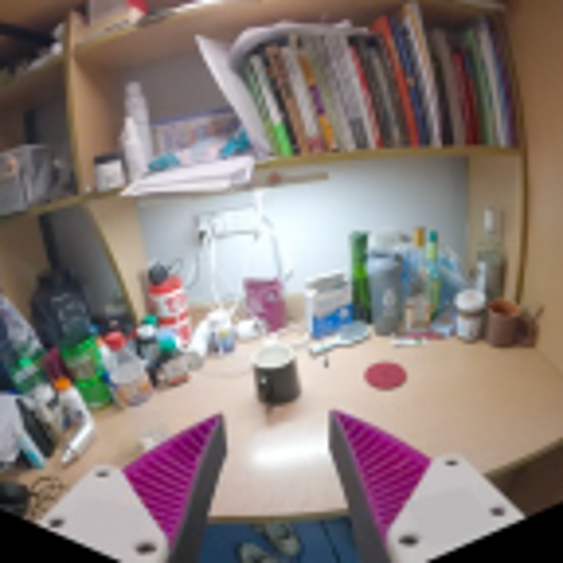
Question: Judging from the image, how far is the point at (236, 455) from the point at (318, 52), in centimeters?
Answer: Roughly 81.4 centimeters.

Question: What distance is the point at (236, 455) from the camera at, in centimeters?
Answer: Roughly 56.2 centimeters.

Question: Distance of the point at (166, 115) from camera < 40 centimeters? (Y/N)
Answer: N.

